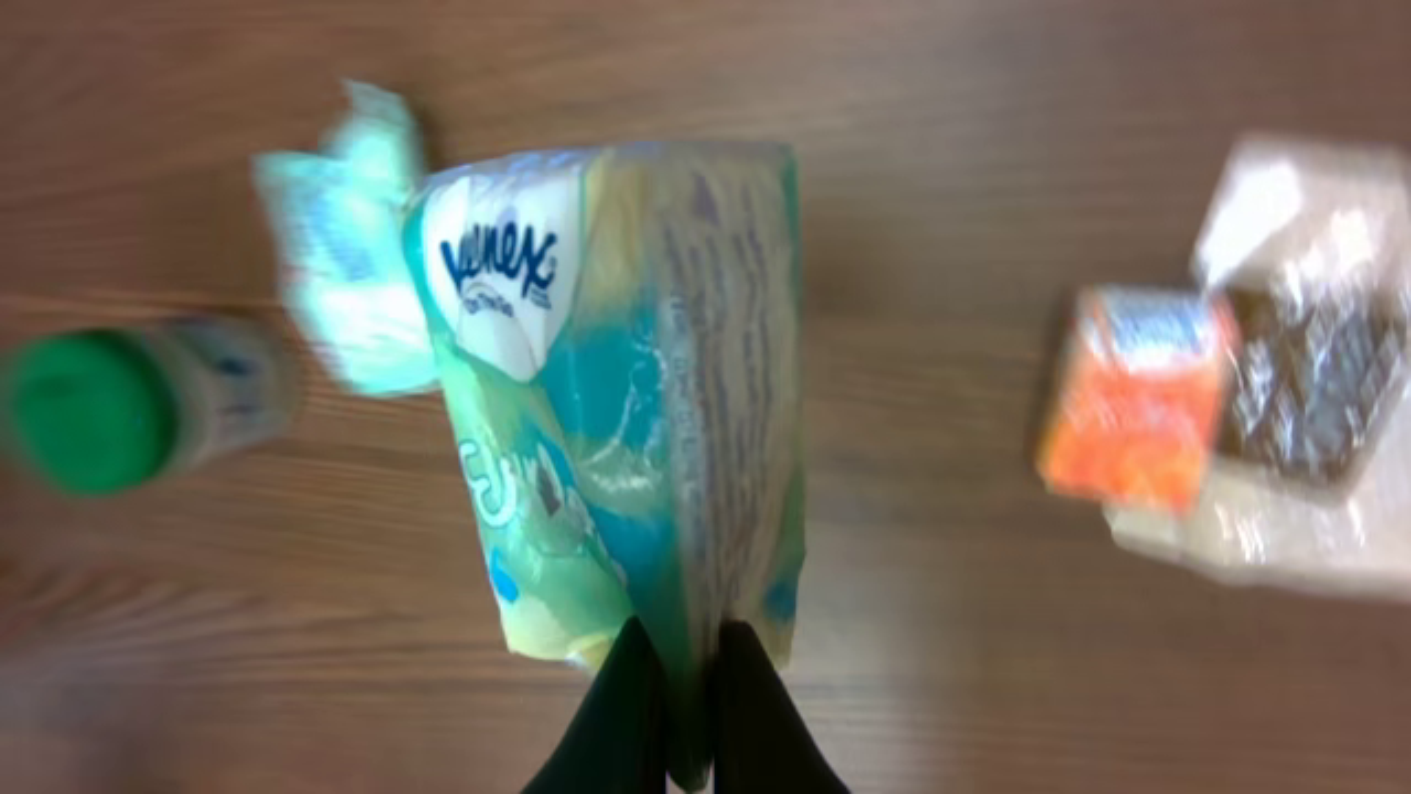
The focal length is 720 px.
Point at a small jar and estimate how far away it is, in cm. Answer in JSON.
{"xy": [139, 400], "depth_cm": 28.2}
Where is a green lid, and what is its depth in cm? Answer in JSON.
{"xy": [91, 398], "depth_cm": 28.2}
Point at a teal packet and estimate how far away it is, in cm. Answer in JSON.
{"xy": [336, 195], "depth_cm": 29.8}
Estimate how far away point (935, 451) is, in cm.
30.6
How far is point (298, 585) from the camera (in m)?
0.387
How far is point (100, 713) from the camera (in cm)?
43.9
